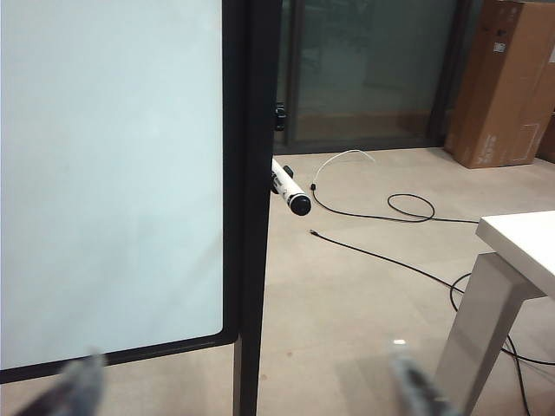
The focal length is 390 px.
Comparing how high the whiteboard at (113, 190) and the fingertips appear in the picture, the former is higher.
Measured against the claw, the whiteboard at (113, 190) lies left.
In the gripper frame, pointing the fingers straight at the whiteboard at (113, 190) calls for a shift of 117 mm to the left and 58 mm down.
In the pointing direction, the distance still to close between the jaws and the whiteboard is 186 mm.
